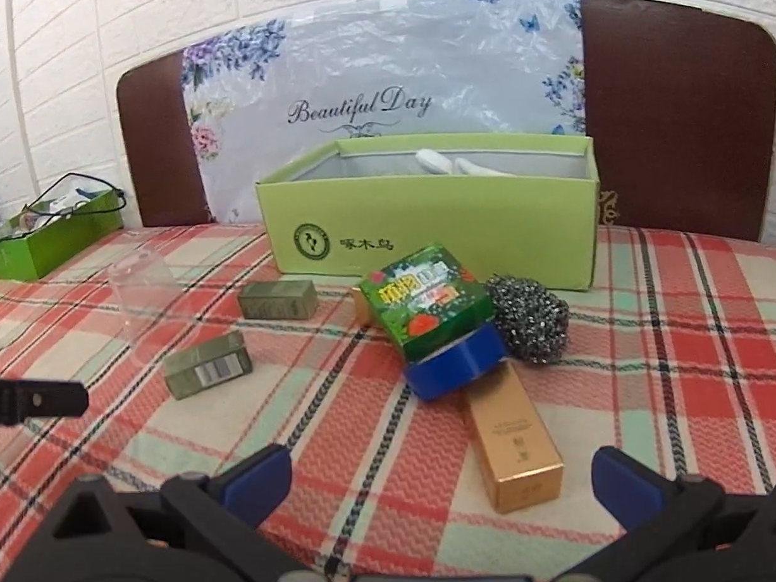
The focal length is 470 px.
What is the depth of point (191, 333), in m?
0.348
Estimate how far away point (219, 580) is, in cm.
5.3
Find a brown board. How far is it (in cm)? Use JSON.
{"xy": [682, 85], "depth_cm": 37.0}
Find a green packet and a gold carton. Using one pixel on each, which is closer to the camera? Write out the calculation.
Green packet: pixel (425, 299), depth ≈ 27.8 cm
Gold carton: pixel (520, 459), depth ≈ 20.0 cm
Comparison: 20.0 < 27.8
Closer to the camera: gold carton
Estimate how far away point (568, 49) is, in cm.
38.3
